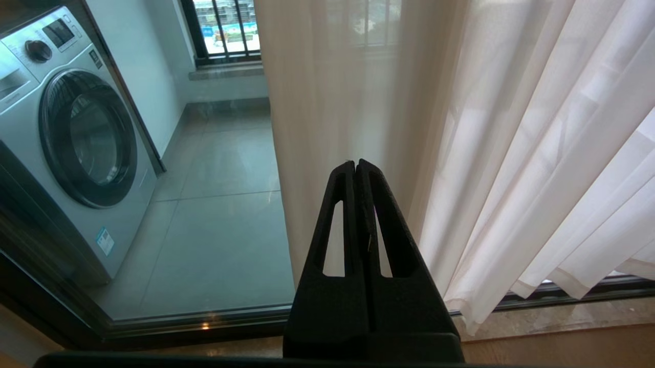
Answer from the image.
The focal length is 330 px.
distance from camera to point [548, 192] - 62.5 centimeters
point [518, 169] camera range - 59.5 centimeters
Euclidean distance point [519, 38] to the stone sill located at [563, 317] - 95.3 centimeters
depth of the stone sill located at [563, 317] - 100.5 centimeters
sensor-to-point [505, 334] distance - 96.7 centimeters
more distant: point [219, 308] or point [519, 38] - point [219, 308]
